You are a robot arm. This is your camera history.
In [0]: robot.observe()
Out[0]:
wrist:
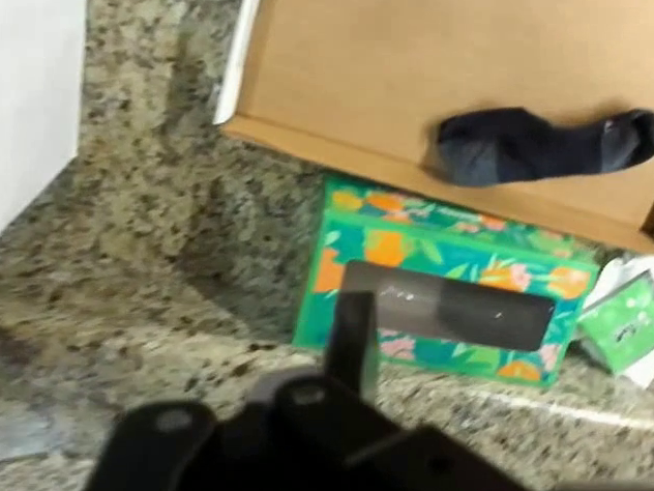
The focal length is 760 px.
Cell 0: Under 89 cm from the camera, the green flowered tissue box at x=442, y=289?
yes

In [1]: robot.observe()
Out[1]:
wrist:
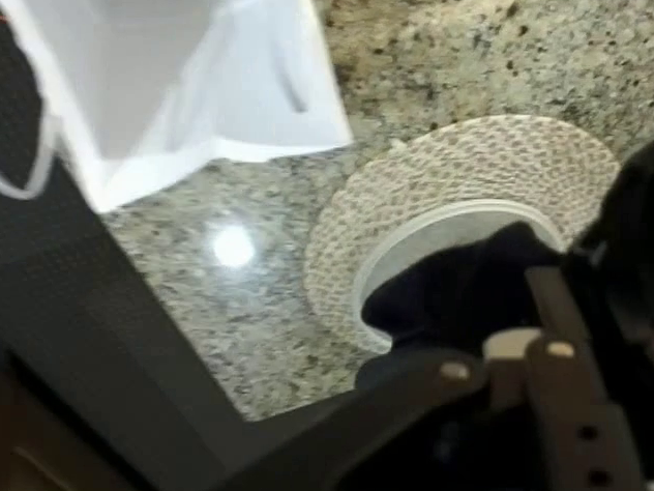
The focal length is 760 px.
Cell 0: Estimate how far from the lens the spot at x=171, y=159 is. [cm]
65.1 cm

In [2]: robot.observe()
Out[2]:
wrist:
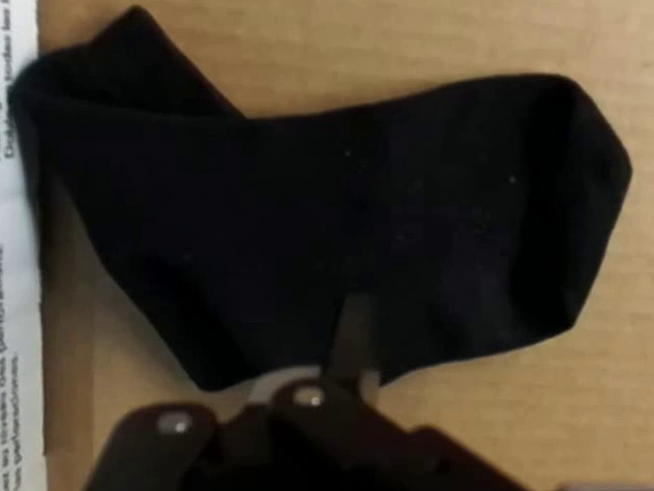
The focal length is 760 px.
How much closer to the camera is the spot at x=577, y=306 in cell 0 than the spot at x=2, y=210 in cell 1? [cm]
124.6 cm

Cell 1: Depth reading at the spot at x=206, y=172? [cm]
69.0 cm

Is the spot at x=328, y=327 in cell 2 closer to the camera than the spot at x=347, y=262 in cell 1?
yes

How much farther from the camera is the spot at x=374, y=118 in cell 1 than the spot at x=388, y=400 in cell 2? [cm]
45.0 cm

